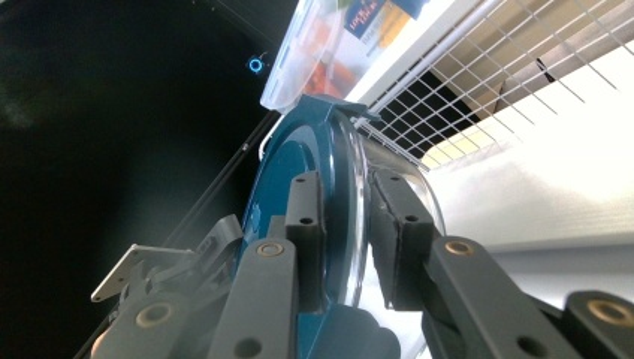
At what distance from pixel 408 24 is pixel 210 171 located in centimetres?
125.8

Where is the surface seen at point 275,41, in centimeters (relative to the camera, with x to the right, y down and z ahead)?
(-19.5, -66.0, 155.4)

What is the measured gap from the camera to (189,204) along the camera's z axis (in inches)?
49.77

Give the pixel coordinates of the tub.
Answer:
(329, 195)

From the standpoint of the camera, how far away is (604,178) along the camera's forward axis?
0.787 feet

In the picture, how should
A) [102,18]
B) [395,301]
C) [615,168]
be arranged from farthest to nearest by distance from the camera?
[102,18] → [615,168] → [395,301]

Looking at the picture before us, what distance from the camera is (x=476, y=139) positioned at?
1.449 ft

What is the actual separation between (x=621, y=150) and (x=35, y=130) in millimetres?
1534

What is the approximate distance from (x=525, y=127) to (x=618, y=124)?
0.102 metres

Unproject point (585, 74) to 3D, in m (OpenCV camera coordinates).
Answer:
(0.268, -0.105, 0.322)

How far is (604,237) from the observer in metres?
0.218

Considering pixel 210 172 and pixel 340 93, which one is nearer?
pixel 340 93

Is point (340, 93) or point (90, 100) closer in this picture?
point (340, 93)

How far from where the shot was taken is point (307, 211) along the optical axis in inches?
3.32

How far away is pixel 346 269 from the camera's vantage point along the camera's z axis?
3.63 inches

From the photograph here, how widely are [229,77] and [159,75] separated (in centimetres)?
30.2

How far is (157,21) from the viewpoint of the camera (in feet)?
4.754

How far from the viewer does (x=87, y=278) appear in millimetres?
1073
